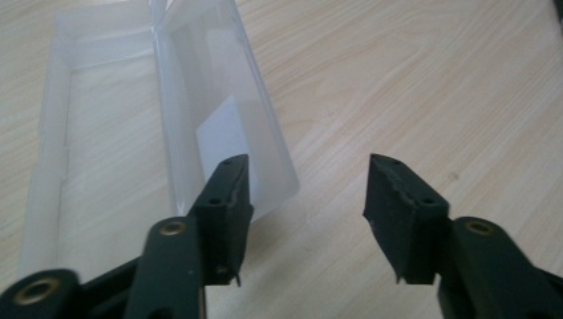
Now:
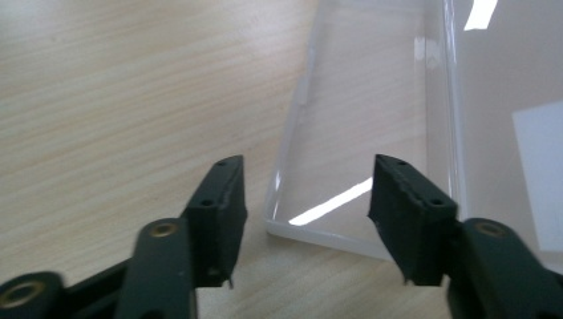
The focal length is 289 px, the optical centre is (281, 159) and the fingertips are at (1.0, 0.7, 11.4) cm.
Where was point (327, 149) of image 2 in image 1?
[91, 213]
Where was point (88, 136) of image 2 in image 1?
out of view
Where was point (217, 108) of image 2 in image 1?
out of view
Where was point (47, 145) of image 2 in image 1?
out of view
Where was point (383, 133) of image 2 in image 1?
[139, 188]
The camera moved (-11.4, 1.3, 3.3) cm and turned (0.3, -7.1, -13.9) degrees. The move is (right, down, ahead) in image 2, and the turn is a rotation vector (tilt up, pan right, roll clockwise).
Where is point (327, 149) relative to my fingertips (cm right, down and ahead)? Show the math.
In image 1: (91, 213)
Lens distortion: small
Corrected for the turn = (91, 213) rotated by (-0.3, 7.1, 13.9) degrees = (131, 171)
Shift in x = 131 − 327 = -196 px
Pixels from centre = 131 − 281 = -150 px
Depth = (focal length × move right − pixels from centre × move ahead) ÷ shift = (289 × (-11.4) − (-150) × 3.3) ÷ (-196) = (-3294.6 − (-495)) ÷ (-196) = -2799.6 ÷ (-196) = 14.3 cm
Right of the camera = (x − centre x) × depth ÷ focal length = (327 − 281) × 14.3 ÷ 289 = 2.3 cm
Down from the camera = (y − centre y) × depth ÷ focal length = (149 − 159) × 14.3 ÷ 289 = -0.5 cm
Offset = (right, down, depth) − fingertips = (2.3, -0.5, 14.3) − (1.0, 0.7, 11.4) = (1.3, -1.2, 2.9) cm
Between the fingers? no
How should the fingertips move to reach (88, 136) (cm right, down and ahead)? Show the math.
In image 1: out of view, so can't triangulate
Estimated depth ≈ 14.5 cm
Right of the camera = (x − centre x) × depth ÷ focal length = (88 − 281) × 14.5 ÷ 289 = -9.7 cm
Down from the camera = (y − centre y) × depth ÷ focal length = (136 − 159) × 14.5 ÷ 289 = -1.2 cm
Offset = (right, down, depth) − fingertips = (-9.7, -1.2, 14.5) − (1.0, 0.7, 11.4) = (-10.7, -1.9, 3.1) cm
Between the fingers? no
